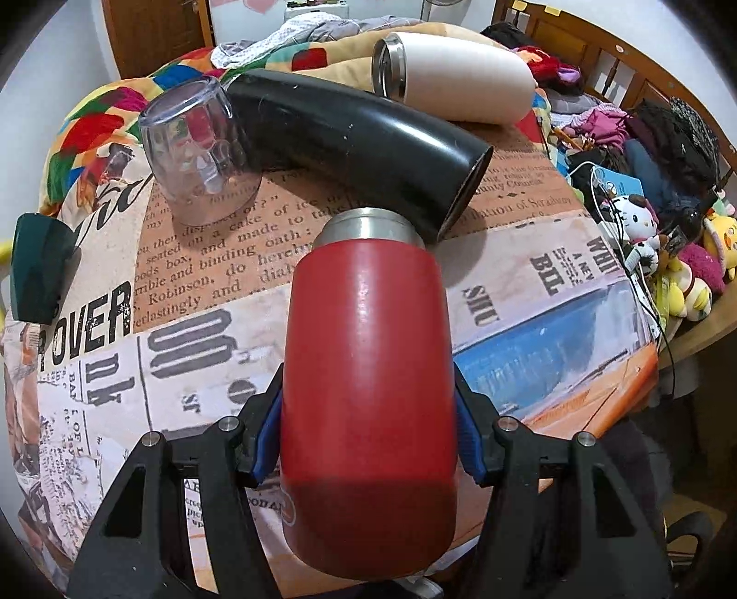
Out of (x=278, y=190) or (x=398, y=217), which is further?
(x=278, y=190)

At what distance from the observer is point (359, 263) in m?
0.088

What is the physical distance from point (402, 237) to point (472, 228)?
0.089 meters

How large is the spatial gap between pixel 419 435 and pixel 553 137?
0.963 metres

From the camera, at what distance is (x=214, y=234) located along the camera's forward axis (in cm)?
16.1

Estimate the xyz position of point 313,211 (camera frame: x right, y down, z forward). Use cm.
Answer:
(-3.5, -5.3, 16.9)

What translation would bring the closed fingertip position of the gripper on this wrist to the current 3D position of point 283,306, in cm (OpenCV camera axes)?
(-4.4, -3.0, 1.2)

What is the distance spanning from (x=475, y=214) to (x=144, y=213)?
0.834ft

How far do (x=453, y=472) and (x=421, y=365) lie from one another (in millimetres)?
36

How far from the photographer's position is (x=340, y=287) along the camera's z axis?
0.086 metres

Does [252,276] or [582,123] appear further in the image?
[582,123]

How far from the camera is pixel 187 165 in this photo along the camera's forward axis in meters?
0.126

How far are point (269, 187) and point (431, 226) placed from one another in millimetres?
117

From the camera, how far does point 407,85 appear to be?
0.540ft

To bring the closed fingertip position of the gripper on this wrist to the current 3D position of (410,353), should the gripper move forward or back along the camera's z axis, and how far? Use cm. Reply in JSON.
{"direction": "back", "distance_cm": 5.1}

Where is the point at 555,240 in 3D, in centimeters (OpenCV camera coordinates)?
(13.5, -4.1, 17.1)

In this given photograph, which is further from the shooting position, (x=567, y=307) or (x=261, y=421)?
(x=567, y=307)

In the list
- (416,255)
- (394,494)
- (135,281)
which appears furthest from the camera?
(135,281)

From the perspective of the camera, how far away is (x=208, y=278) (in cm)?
14.7

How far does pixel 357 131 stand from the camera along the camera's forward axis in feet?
0.415

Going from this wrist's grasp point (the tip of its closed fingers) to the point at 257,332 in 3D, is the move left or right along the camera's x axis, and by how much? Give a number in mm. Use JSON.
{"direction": "left", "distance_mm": 57}

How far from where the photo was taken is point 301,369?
0.081 metres

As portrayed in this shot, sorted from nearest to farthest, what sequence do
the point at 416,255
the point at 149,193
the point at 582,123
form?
the point at 416,255
the point at 149,193
the point at 582,123

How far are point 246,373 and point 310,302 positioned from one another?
67mm

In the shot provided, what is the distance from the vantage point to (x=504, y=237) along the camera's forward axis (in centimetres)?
16.8

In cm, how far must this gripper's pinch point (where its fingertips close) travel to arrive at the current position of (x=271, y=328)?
5.3

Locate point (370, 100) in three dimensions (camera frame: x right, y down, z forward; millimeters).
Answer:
(0, -109, 130)
